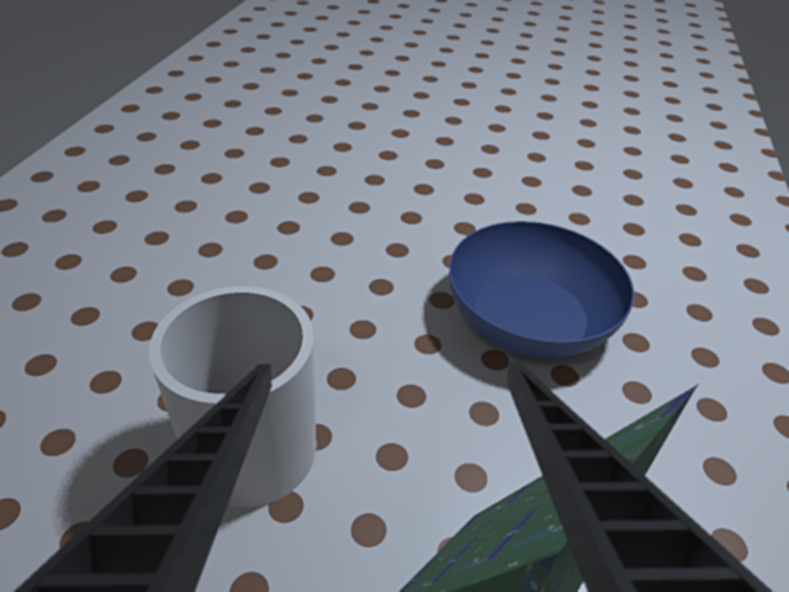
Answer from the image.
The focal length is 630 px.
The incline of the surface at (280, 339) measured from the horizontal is 89°.
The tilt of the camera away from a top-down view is 47°.
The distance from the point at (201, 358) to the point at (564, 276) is 272 millimeters.
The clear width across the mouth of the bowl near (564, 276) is 121 millimeters.
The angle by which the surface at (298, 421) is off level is 89°.
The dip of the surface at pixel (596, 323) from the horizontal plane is 42°.
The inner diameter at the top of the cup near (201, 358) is 66 millimeters.
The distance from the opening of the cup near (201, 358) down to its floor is 89 millimeters.
